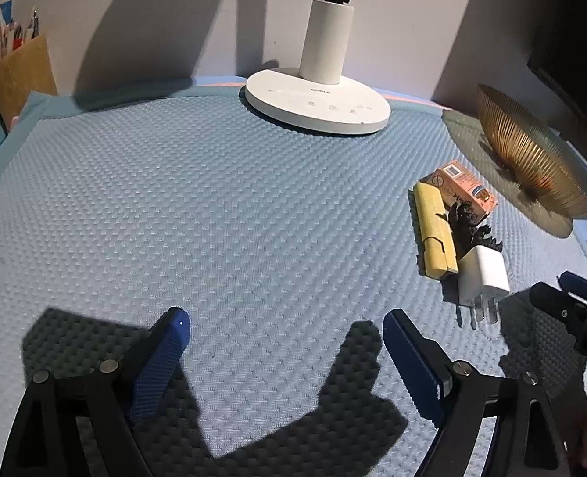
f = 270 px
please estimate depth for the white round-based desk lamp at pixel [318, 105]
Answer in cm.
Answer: 22.4
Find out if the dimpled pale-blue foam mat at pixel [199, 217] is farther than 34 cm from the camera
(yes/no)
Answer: No.
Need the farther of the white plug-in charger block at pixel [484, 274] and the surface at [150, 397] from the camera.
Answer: white plug-in charger block at pixel [484, 274]
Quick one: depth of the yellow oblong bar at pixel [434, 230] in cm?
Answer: 15.5
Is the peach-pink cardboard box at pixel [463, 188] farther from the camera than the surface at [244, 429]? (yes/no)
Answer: Yes.
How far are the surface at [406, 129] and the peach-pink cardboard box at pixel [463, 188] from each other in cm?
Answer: 11.5
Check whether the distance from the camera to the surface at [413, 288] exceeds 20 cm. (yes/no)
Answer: No.
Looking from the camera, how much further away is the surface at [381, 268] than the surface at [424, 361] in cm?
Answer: 7.0
